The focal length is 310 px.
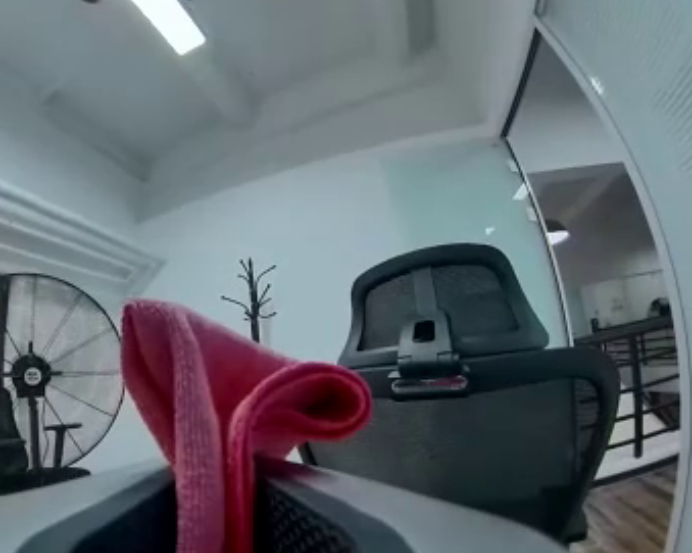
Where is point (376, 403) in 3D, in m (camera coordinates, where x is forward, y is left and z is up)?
(0.471, -0.055, -0.192)

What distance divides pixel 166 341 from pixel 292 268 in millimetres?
2100

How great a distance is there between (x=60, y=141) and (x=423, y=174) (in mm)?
2858

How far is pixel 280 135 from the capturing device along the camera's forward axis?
2573 mm

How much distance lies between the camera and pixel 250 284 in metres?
1.991

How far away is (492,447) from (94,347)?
4.118 feet

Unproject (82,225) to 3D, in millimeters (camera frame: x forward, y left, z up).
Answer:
(1560, 1718, 407)

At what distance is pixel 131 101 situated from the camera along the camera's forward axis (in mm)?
2073

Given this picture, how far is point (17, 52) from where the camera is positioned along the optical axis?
1.151 meters

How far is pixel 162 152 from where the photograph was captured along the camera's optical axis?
2.751 meters

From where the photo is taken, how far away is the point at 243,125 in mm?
2669

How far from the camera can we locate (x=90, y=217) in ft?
6.468

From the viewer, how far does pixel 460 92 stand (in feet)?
7.930

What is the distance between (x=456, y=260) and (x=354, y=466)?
1.265ft

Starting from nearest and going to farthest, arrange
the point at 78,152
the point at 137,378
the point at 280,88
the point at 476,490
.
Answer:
the point at 137,378 < the point at 476,490 < the point at 78,152 < the point at 280,88

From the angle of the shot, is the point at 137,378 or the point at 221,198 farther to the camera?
the point at 221,198

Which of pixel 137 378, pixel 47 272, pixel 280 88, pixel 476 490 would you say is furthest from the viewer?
pixel 280 88

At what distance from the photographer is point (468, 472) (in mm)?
447

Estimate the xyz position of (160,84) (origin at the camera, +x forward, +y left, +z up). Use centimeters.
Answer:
(208.0, 140.7, 169.7)

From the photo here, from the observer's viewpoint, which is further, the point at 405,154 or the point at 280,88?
the point at 280,88

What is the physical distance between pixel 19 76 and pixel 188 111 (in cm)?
152.2

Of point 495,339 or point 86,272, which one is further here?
point 86,272

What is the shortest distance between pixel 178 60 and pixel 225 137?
895mm
